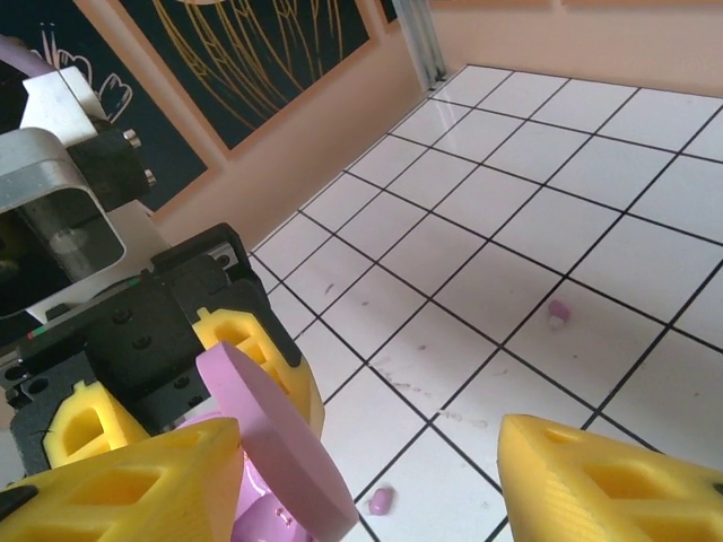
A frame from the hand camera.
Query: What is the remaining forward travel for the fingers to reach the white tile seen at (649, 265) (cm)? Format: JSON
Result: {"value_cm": 31}
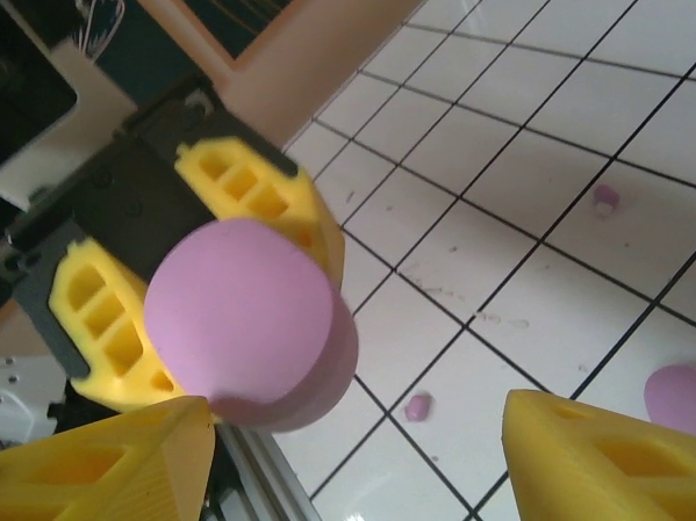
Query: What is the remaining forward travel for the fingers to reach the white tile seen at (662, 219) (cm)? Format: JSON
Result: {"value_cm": 26}
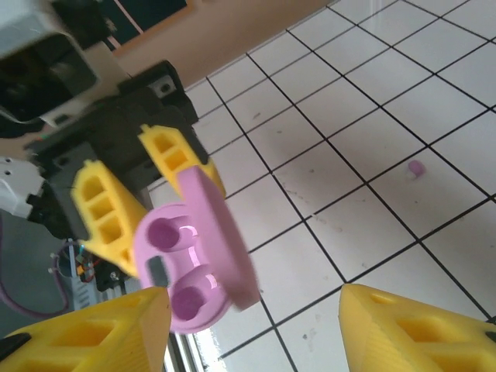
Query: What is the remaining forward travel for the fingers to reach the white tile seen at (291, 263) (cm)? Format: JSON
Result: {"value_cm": 24}
